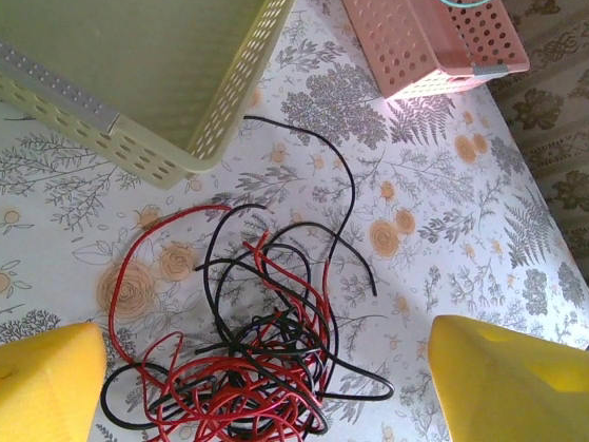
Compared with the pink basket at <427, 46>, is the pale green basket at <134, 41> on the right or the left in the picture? left
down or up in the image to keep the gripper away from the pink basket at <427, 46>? down
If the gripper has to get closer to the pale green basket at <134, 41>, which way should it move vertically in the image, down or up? up
